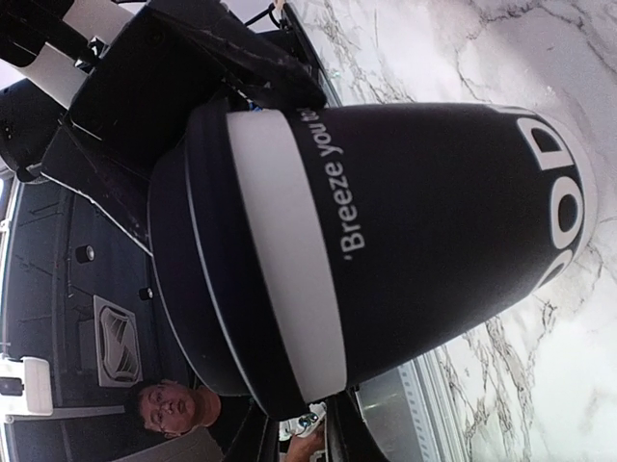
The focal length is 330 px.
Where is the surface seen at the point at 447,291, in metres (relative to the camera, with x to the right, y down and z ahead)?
(0.029, 0.012, 0.060)

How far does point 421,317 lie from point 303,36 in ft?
1.515

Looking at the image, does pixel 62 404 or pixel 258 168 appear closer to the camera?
pixel 258 168

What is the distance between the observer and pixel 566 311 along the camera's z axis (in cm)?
9.6

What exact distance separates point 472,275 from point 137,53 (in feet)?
0.427

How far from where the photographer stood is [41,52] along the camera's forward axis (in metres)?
0.092

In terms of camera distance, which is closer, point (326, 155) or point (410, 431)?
point (326, 155)

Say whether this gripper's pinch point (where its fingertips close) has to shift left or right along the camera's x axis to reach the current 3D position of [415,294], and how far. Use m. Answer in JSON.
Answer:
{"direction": "right", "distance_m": 0.020}

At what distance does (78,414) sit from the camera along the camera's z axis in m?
2.109

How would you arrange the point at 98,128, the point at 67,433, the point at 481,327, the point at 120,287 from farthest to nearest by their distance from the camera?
the point at 120,287
the point at 67,433
the point at 481,327
the point at 98,128

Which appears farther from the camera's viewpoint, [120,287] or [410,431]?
[120,287]

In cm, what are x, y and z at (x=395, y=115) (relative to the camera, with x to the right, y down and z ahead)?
(2.1, -2.5, 6.8)

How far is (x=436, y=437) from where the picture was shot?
9.69 inches

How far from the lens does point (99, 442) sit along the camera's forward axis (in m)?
2.162

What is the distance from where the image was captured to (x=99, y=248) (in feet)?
9.805

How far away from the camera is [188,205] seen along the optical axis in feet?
0.196

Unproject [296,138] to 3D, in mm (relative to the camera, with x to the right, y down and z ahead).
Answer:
(-1, -17, 60)

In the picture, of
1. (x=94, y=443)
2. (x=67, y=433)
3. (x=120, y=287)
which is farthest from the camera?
(x=120, y=287)

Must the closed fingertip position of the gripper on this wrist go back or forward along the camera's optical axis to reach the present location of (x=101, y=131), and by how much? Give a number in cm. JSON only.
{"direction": "forward", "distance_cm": 1.9}

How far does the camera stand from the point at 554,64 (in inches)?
3.07

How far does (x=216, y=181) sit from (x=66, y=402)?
316.6 cm

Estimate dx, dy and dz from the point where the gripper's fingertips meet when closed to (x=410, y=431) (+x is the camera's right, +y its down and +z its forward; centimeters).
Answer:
(12.6, 18.3, 22.8)

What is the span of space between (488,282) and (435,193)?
2.4 centimetres

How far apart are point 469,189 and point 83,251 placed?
136.61 inches

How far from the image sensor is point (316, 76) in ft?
1.326

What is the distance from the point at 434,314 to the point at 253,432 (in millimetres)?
48

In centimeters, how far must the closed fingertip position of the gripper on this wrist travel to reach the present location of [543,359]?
10.6
